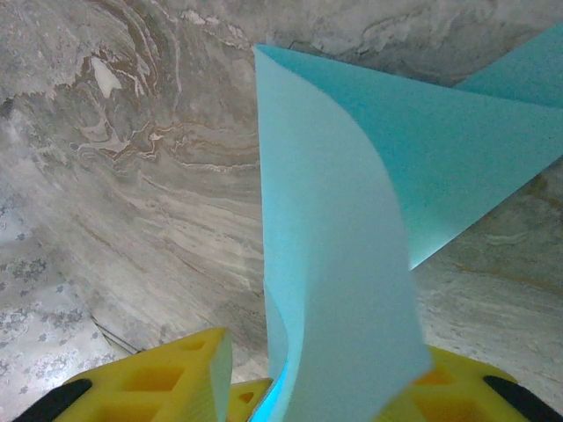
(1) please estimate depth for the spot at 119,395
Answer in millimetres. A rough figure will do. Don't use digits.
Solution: Sixty millimetres.
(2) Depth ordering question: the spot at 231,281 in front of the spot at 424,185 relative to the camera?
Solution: No.
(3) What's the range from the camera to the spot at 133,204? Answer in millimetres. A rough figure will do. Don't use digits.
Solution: Two hundred twenty-one millimetres.
